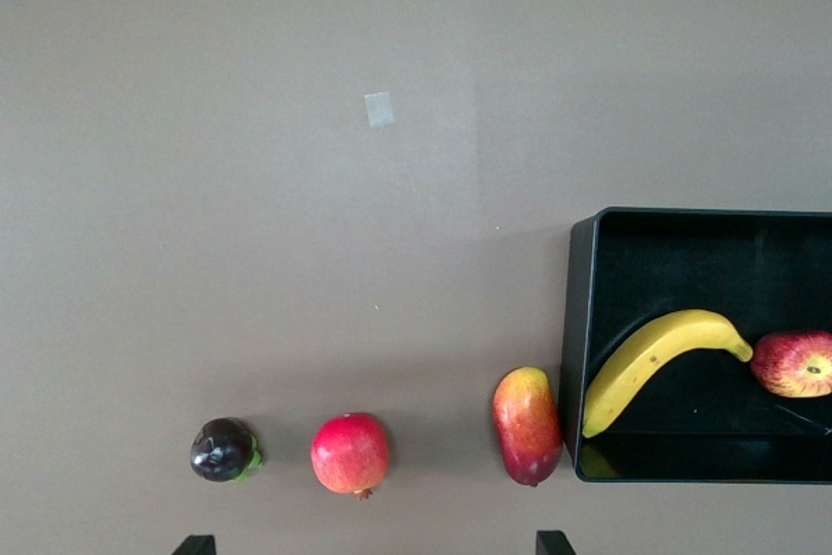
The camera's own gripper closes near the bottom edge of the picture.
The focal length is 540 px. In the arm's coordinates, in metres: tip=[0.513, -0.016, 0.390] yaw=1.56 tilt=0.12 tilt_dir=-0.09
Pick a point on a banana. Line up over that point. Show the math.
Banana: at (675, 333)
Where the gripper would land: (407, 323)
Offset right in the picture: about 0.260 m
Offset up in the picture: about -0.009 m
Picture right, in the arm's axes = (cos(yaw), sin(yaw)) = (cos(1.56), sin(1.56)) = (0.011, 1.000)
Picture up, in the arm's axes = (-sin(yaw), cos(yaw)) = (-1.000, 0.011)
Move = offset right * picture right + offset up * picture up = 0.260 * (0.011, 1.000) + (-0.009) * (-1.000, 0.011) = (0.012, 0.260) m
New position = tip + move = (0.513, -0.016) + (0.012, 0.260) = (0.525, 0.244) m
Length of the move = sqrt(0.012^2 + 0.260^2) = 0.260 m
Lined up before the move (within 0.02 m)? 0.260 >= 0.02, so no
